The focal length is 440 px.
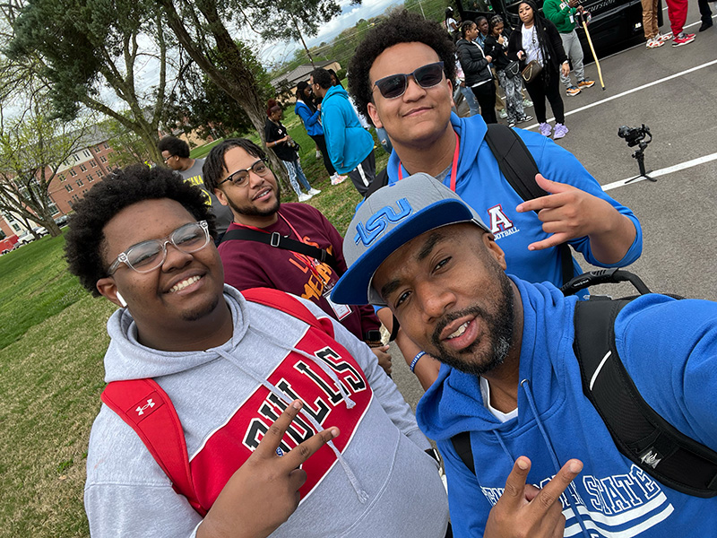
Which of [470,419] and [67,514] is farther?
[67,514]

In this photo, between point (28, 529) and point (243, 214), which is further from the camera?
point (28, 529)

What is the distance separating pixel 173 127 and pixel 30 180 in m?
26.2

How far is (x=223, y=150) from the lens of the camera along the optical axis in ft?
9.46

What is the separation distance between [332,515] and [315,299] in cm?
127

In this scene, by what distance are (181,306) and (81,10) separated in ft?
35.5

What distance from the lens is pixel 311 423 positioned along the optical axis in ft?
4.92

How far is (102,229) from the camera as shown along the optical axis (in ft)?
5.31

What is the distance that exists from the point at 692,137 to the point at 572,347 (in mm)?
5821

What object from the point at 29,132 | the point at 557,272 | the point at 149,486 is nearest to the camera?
the point at 149,486

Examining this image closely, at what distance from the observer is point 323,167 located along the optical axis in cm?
1395

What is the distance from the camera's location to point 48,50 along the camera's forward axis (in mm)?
10336

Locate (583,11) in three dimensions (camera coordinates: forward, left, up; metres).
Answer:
(9.70, -5.01, 5.73)

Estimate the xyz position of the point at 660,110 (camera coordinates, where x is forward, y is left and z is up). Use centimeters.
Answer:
(643, -445, 233)

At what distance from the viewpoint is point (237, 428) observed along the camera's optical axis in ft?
4.59

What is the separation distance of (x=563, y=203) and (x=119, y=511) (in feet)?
5.16

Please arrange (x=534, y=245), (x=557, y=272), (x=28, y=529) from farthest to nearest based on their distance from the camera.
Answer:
1. (x=28, y=529)
2. (x=557, y=272)
3. (x=534, y=245)

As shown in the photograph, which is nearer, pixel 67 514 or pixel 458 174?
pixel 458 174

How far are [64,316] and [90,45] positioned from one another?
7.07 m

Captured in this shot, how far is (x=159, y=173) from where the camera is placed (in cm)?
183

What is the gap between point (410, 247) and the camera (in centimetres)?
127

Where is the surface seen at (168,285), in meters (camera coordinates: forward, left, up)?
(1.57, 0.68, -0.06)

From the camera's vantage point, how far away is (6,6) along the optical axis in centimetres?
1253
